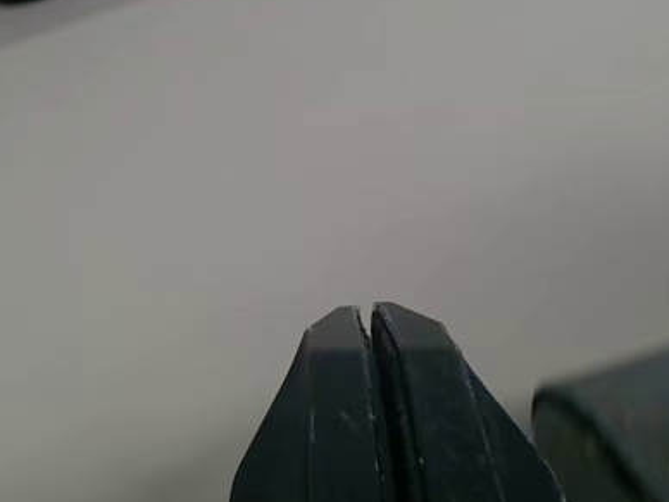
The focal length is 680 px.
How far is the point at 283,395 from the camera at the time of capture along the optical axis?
0.242ft

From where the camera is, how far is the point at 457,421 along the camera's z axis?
68 mm

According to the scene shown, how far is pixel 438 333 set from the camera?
82 millimetres

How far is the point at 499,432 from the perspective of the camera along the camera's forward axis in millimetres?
68

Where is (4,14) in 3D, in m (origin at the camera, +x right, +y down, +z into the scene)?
(-0.219, -0.158, 0.444)

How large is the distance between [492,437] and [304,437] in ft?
0.061

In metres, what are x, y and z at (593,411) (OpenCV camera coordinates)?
(0.042, 0.026, 0.111)

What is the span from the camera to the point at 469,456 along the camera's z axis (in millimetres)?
64

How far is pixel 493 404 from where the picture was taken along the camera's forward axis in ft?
0.237

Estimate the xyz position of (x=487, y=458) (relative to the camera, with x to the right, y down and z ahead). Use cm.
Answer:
(1.4, 2.0, 6.4)

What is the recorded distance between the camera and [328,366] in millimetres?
76

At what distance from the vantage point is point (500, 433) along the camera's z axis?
0.068 metres

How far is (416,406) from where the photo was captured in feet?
0.226
